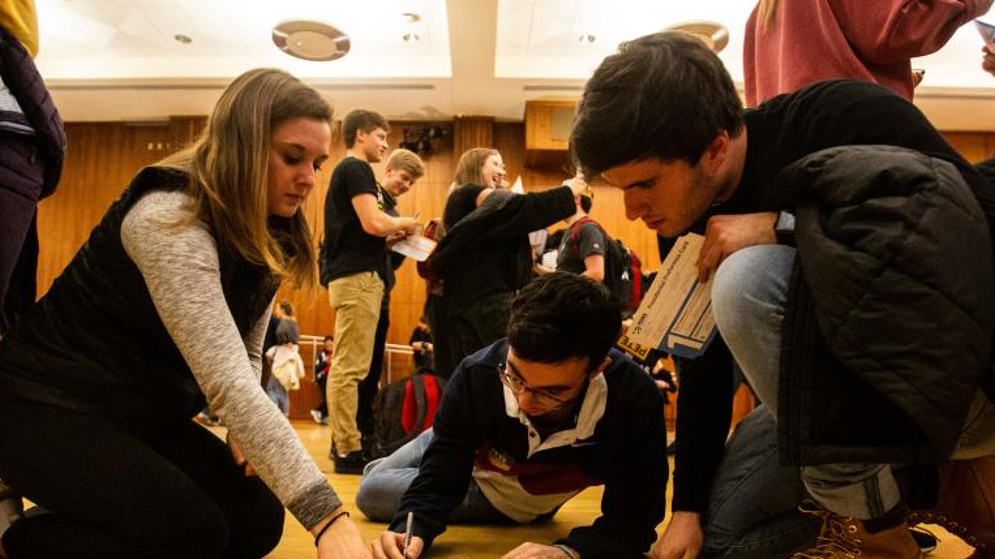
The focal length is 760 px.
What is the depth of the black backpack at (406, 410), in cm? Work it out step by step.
Endpoints: (432, 372), (373, 458)
True span ≈ 34.2 cm
Span in pixels = √((432 − 373)² + (458 − 372)²) = 104 px
Depth = focal length × true span ÷ span in pixels = 760 × 34.2 ÷ 104 = 249.9 cm
